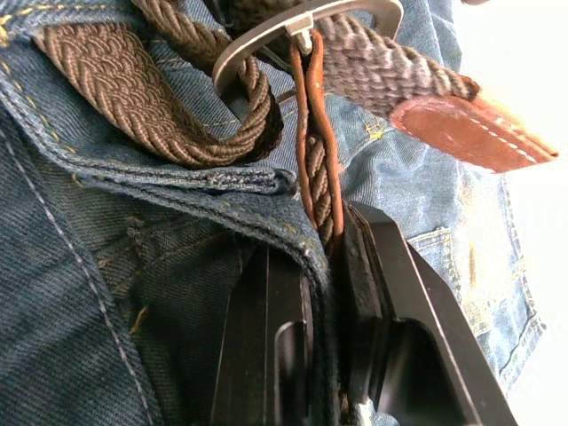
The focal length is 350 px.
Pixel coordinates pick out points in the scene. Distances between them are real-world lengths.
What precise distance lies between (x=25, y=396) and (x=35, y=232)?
33 mm

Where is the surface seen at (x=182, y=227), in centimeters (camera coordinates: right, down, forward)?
(-2.8, 0.5, 9.5)

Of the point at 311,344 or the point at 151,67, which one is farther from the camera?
the point at 151,67

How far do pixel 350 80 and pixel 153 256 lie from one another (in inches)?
2.51

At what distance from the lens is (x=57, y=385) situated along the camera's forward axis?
71mm

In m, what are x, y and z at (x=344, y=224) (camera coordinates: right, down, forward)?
(0.012, 0.004, 0.075)

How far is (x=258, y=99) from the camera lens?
80 millimetres

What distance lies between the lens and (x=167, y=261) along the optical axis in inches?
3.55

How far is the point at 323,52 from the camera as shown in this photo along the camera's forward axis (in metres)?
0.073

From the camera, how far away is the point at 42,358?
0.233 ft

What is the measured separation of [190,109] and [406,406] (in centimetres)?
9.0

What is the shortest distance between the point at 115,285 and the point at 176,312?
0.016 meters

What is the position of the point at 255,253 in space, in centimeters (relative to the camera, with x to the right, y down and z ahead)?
(-0.6, 0.9, 7.1)

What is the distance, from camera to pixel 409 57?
7.1 cm

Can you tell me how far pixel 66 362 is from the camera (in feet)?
0.238

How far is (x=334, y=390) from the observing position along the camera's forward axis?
0.066 meters

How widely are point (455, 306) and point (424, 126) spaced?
0.142 feet

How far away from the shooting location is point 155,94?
0.081 metres
